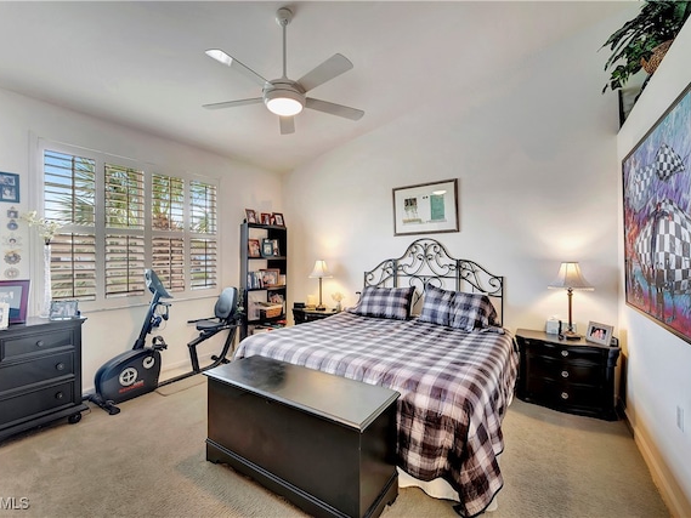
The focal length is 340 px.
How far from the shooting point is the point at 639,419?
2.59 metres

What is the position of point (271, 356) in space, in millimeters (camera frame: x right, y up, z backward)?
(-582, -758, -2643)

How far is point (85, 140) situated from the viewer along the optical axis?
3.19 m

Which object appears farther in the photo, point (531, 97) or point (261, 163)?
point (261, 163)

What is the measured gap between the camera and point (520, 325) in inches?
142

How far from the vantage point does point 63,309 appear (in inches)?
109

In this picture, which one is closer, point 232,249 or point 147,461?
point 147,461

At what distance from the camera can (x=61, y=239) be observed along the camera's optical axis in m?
3.03

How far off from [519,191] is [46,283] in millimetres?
4499

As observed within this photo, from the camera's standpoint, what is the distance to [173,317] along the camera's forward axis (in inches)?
154

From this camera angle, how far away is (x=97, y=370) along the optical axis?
318cm

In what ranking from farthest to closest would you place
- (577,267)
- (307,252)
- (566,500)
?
(307,252) → (577,267) → (566,500)

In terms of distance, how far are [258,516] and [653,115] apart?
3422 mm

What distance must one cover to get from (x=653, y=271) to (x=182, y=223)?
4.28m

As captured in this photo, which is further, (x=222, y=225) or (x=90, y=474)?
(x=222, y=225)

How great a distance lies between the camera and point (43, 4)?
2031 millimetres

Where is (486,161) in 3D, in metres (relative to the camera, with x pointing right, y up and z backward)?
(1.53, 1.06, -3.79)

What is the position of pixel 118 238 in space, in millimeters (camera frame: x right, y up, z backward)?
(-2337, 212, -3425)

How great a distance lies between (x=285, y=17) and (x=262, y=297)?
3556 millimetres

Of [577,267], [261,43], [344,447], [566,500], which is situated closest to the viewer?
[344,447]

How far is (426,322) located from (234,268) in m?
2.65

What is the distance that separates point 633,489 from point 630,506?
18 centimetres

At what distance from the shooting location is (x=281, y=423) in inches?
75.0
